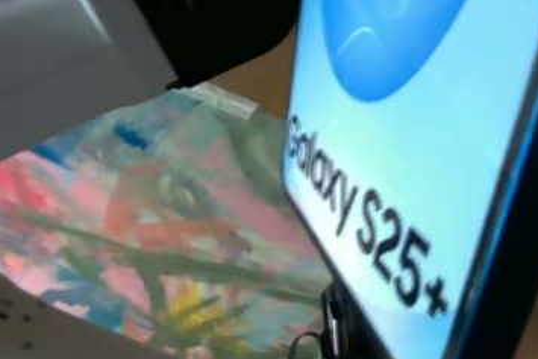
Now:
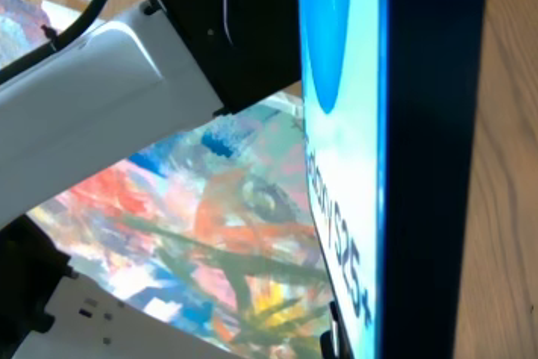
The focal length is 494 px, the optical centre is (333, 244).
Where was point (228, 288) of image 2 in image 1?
[141, 288]
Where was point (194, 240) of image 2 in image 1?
[104, 237]
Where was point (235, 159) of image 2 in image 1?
[151, 152]
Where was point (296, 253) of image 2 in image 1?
[215, 251]
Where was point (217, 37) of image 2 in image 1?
[174, 2]
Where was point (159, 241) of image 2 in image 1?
[64, 239]
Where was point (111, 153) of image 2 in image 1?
[41, 129]
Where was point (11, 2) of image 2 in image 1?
out of view
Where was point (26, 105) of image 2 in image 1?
out of view
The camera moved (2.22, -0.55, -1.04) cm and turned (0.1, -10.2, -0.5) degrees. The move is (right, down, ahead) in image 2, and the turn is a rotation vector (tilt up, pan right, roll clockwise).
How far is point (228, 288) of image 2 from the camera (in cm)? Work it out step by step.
Match in image 1: (141, 288)
Lens distortion: small
Corrected for the turn = (141, 288) rotated by (-0.1, 10.2, 0.5) degrees = (236, 285)
Shift in x = 236 - 228 = 8 px, too small to triangulate
Depth: about 125.2 cm
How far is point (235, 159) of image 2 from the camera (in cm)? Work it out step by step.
Match in image 1: (151, 152)
Lens distortion: small
Corrected for the turn = (151, 152) rotated by (-0.1, 10.2, 0.5) degrees = (246, 156)
Shift in x = 246 - 235 = 11 px
Pixels from centre = 246 - 333 = -87 px
Depth = (focal length * move right - pixels from centre * move ahead) / shift = (494 * 2.22 - (-87) * (-1.04)) / 11 = (1096.68 - 90.48) / 11 = 1006.2 / 11 = 91.5 cm
